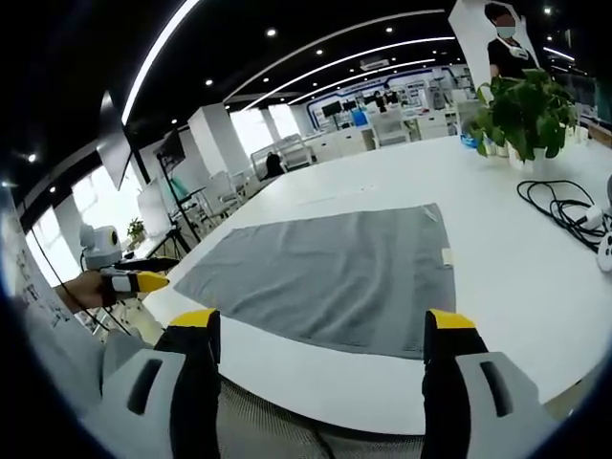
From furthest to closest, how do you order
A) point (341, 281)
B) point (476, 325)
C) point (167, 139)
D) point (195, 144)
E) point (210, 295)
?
point (195, 144) > point (167, 139) > point (210, 295) > point (341, 281) > point (476, 325)

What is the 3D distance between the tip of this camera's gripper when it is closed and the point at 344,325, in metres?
0.149

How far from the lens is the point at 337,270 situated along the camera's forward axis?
1.159 feet

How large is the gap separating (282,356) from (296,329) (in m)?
0.048

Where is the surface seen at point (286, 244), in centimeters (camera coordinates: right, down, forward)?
(-7.6, 5.3, 50.4)

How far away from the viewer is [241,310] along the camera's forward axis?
34.2 cm

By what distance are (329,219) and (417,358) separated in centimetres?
40.9

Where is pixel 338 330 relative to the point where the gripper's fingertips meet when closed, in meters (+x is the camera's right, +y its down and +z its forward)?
(0.019, 0.089, 0.117)

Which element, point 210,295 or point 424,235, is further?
point 210,295

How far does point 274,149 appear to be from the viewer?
10.205 feet

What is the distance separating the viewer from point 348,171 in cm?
87.4

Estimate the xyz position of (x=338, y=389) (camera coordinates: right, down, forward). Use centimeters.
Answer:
(2.4, 18.7, 17.0)

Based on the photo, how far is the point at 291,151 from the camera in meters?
3.070

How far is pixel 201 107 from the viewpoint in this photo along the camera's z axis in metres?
3.570

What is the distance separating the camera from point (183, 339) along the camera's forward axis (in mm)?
66

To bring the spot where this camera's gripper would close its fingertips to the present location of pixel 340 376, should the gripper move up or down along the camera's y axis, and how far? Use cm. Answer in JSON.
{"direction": "down", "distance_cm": 12.2}

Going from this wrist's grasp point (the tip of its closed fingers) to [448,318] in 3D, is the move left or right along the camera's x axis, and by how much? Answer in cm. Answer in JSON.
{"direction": "right", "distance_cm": 5.7}

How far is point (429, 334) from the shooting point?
0.077 meters

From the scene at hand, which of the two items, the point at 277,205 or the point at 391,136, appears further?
the point at 391,136

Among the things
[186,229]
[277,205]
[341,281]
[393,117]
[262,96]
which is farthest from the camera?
[262,96]

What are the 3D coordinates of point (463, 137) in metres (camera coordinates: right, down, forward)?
(0.669, -0.393, 0.685)

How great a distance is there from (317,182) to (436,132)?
2.249 metres

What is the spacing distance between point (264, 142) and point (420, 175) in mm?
5933

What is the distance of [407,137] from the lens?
2.335 meters

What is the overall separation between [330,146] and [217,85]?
304.4 cm

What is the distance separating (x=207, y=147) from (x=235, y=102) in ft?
6.269

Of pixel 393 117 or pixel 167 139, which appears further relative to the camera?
pixel 393 117
